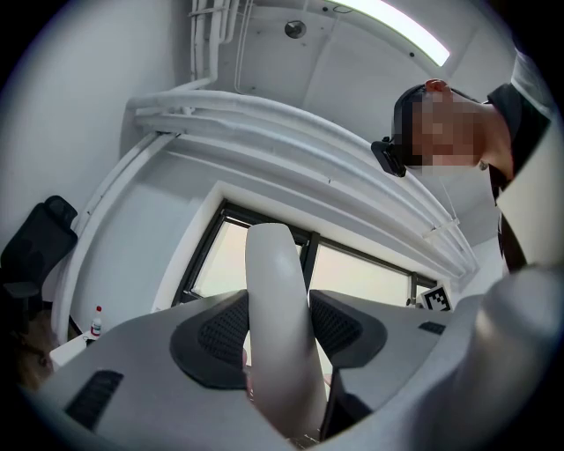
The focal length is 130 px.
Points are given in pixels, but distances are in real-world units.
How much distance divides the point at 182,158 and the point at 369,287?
2.235 m

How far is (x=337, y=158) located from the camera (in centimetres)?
78.4

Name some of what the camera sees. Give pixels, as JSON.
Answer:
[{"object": "window", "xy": [352, 274]}]

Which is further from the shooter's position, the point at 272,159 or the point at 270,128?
the point at 272,159

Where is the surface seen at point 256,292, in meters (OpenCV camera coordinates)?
(-0.018, 0.050, 0.093)

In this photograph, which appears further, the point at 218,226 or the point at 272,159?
the point at 218,226

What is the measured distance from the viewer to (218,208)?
44.05 inches

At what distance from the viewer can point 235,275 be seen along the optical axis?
3.436 ft

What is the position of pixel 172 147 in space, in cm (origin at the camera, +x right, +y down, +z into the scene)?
(-104.8, -76.1, 97.3)

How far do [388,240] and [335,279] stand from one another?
2.053 ft

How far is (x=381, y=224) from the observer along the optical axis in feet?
3.606

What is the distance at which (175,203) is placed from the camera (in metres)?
0.809

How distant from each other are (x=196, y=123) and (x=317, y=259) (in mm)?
1487

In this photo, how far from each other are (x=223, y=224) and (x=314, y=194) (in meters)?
0.841

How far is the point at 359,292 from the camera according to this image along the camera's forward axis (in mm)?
1155

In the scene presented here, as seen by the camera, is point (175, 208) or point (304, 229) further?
point (304, 229)

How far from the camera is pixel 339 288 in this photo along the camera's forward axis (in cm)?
114.0

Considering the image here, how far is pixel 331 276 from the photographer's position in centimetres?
117.3
